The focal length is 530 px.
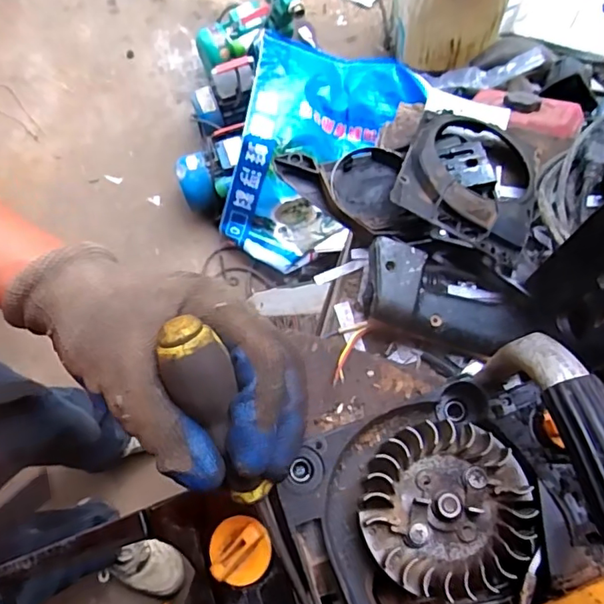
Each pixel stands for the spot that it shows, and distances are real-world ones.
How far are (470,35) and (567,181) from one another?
90.2 cm

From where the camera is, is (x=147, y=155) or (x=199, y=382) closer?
(x=199, y=382)

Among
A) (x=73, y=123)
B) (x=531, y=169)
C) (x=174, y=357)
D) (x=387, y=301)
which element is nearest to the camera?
(x=174, y=357)

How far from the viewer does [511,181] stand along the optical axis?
50.6cm

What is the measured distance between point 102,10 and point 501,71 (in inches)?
44.82

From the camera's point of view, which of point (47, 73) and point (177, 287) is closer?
point (177, 287)

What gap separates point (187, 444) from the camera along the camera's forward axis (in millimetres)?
226

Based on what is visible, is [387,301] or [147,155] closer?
[387,301]

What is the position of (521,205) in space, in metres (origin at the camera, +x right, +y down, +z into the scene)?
(0.187, -0.083, 0.456)

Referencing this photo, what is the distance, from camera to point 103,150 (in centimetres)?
147.3

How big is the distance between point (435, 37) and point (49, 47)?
1.134 metres

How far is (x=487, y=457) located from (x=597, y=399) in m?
0.100

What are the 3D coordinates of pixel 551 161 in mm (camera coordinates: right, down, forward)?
(234, -132, 502)

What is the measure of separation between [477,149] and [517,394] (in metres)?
0.257

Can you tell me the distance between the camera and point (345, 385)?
1.475ft

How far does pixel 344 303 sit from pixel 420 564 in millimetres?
234

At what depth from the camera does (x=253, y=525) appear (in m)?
0.288

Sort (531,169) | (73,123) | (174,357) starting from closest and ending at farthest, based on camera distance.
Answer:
1. (174,357)
2. (531,169)
3. (73,123)

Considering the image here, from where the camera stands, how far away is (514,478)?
1.004 ft

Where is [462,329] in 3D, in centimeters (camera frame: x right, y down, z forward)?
(13.0, 2.2, 43.4)

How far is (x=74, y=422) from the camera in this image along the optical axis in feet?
2.376

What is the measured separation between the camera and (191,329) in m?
0.222

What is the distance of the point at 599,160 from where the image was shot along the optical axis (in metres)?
0.463
